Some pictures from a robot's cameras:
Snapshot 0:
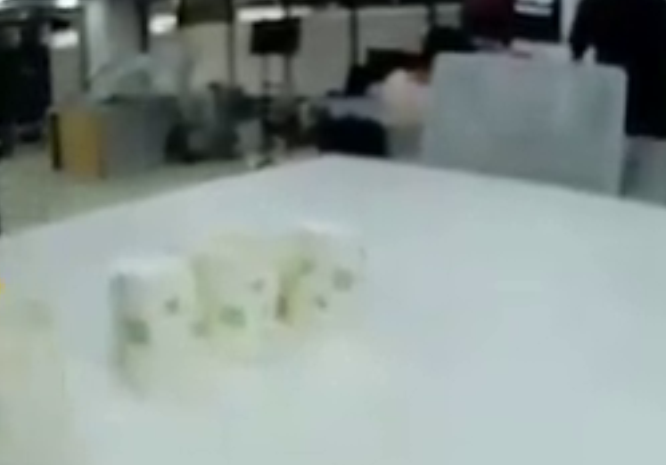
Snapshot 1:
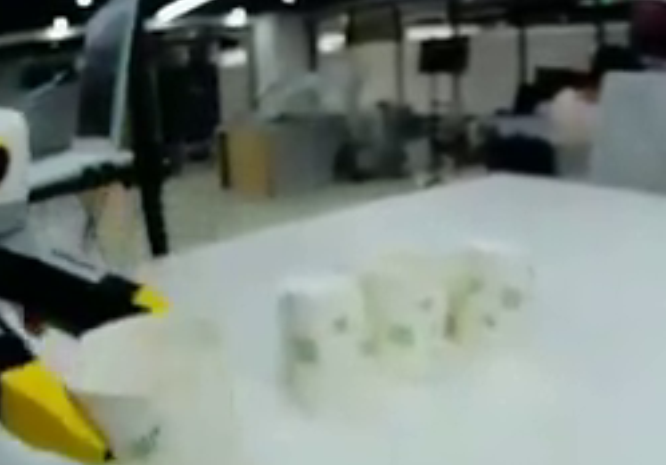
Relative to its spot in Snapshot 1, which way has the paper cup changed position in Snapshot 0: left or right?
left
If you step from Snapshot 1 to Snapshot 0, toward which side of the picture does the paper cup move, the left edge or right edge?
left edge
